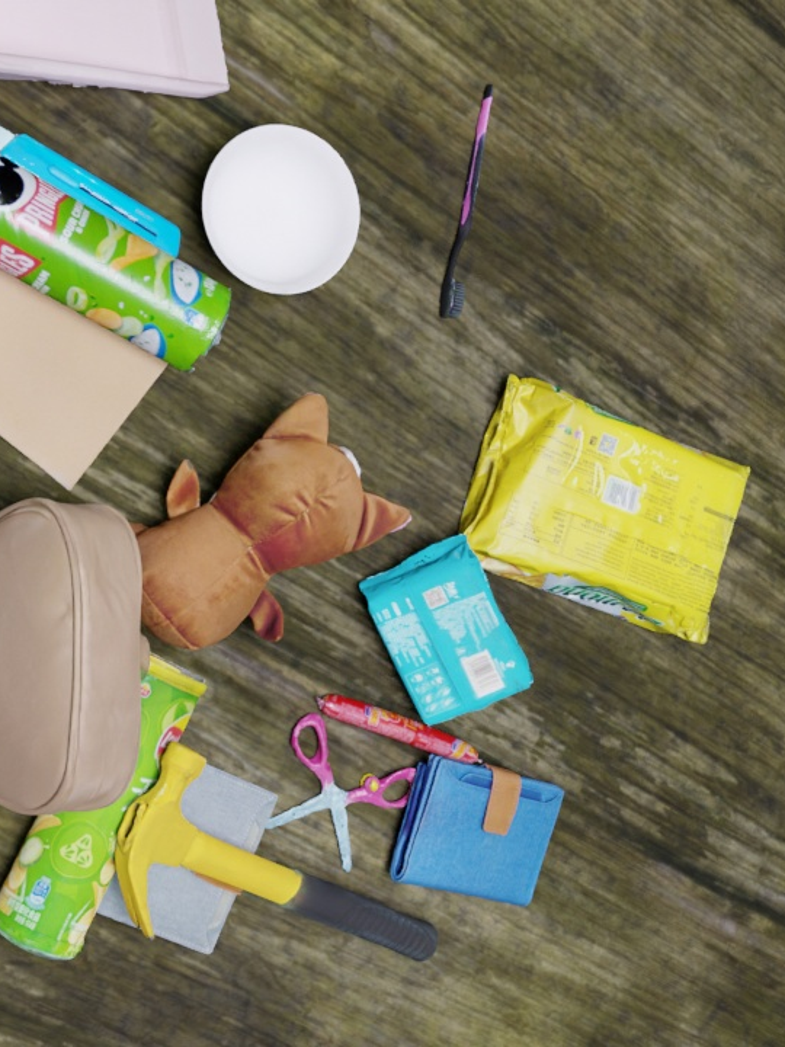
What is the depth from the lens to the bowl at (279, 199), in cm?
96.8
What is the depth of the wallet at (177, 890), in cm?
98.6
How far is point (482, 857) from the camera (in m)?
1.041
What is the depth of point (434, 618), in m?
0.999
